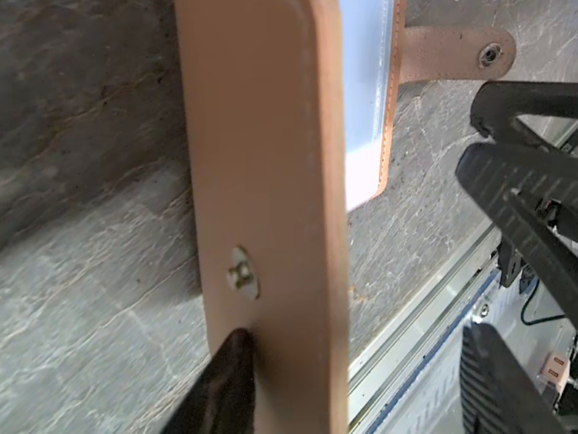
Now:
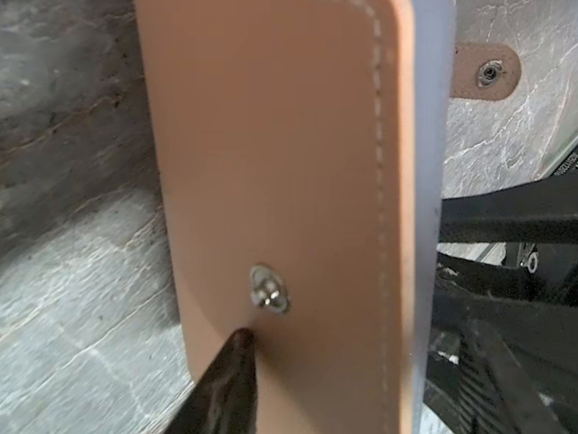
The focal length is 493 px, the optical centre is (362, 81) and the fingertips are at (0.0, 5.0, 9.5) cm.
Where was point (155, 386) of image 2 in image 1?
[183, 349]
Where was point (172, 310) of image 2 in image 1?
[197, 280]
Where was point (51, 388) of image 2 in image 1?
[93, 345]
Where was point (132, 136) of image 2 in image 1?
[171, 110]
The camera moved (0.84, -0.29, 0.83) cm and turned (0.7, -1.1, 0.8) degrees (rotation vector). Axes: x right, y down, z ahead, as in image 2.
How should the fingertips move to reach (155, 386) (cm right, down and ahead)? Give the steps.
In image 1: (183, 349)
Lens distortion: small
Without the rotation = (183, 349) rotated by (-0.7, 1.1, -0.8) degrees = (196, 357)
Shift in x = 196 - 155 = 41 px
Pixels from centre = 196 - 362 = -166 px
Depth = (focal length * move right - pixels from centre * move ahead) / shift = (493 * 0.84 - (-166) * 0.83) / 41 = (414.12 - (-137.78)) / 41 = 551.9 / 41 = 13.5 cm
Right of the camera: about -5.7 cm
Down from the camera: about 7.8 cm
From the fingertips = (right, down, depth) - fingertips = (-5.7, 7.8, 13.5) - (0.0, 5.0, 9.5) = (-5.7, 2.8, 4.0) cm
If I closed now, would that point be between the fingertips? no
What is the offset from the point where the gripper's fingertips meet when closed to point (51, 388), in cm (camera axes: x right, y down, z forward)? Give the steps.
In image 1: (93, 345)
Lens distortion: small
Without the rotation = (93, 345) rotated by (-0.7, 1.1, -0.8) degrees = (107, 354)
Shift in x = 107 - 51 = 56 px
Pixels from centre = 107 - 362 = -255 px
Depth = (focal length * move right - pixels from centre * move ahead) / shift = (493 * 0.84 - (-255) * 0.83) / 56 = (414.12 - (-211.65)) / 56 = 625.77 / 56 = 11.2 cm
Right of the camera: about -7.1 cm
Down from the camera: about 6.5 cm
From the fingertips = (right, down, depth) - fingertips = (-7.1, 6.5, 11.2) - (0.0, 5.0, 9.5) = (-7.1, 1.5, 1.7) cm
If I closed now, would that point be between the fingertips? no
